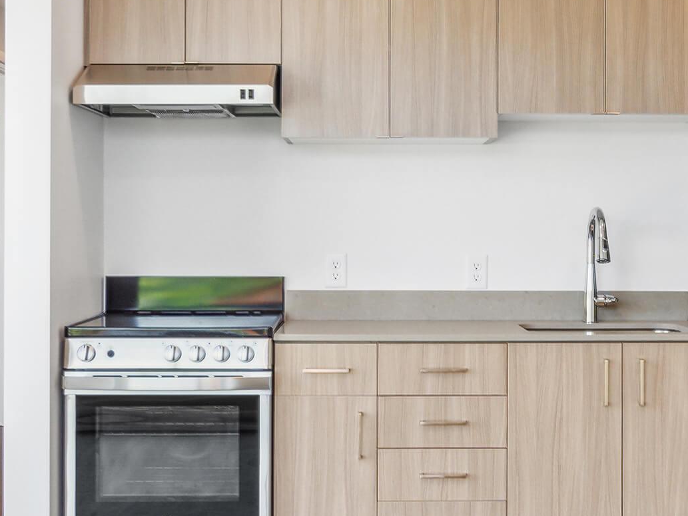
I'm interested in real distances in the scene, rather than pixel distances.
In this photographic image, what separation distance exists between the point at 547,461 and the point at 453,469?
0.28 metres

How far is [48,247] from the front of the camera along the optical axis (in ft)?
9.27

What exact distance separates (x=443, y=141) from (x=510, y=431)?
105 centimetres

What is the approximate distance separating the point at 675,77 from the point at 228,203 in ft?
5.25

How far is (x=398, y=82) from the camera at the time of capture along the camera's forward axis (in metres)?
3.11

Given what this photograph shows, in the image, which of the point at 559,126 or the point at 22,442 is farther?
the point at 559,126

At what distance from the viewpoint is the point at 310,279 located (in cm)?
347

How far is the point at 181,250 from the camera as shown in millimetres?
3475

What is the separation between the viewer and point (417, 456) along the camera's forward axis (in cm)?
290

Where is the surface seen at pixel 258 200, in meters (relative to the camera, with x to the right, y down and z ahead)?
(-0.30, -0.21, 3.48)

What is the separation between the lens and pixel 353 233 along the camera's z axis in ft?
11.4

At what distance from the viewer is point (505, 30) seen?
310 centimetres

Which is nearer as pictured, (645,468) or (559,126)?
(645,468)

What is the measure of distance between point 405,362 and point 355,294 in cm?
60

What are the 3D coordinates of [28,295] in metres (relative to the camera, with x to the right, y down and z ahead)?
(-0.91, 0.11, 2.82)

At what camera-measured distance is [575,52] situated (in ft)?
10.1

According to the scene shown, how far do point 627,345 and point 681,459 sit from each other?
1.27ft

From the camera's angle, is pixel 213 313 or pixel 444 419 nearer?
pixel 444 419

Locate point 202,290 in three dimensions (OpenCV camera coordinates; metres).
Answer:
(-0.50, 0.12, 3.46)

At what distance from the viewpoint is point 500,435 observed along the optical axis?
2888 millimetres

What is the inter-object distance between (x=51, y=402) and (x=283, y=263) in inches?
38.8
